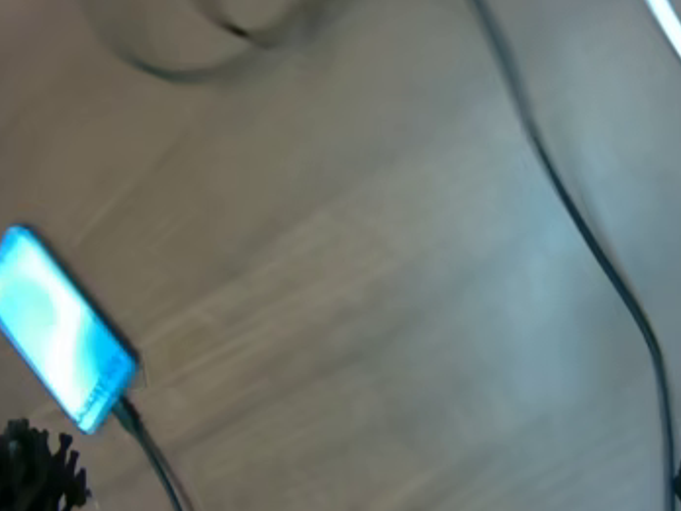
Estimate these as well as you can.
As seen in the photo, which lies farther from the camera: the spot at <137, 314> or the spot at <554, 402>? the spot at <137, 314>
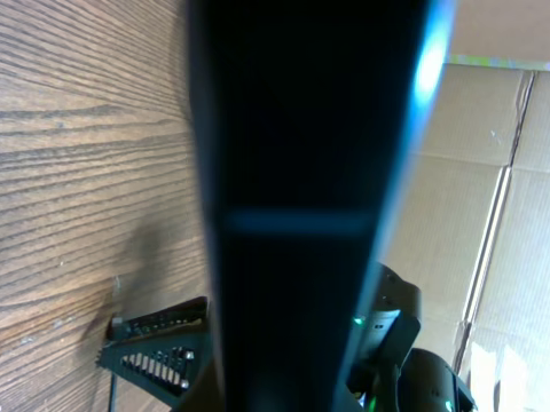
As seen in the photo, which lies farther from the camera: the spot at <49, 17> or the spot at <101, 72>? the spot at <101, 72>
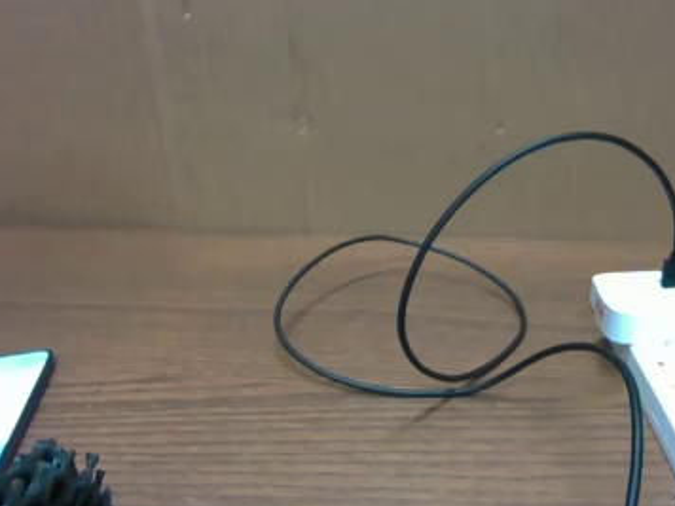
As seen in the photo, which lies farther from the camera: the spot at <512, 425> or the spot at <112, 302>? the spot at <112, 302>
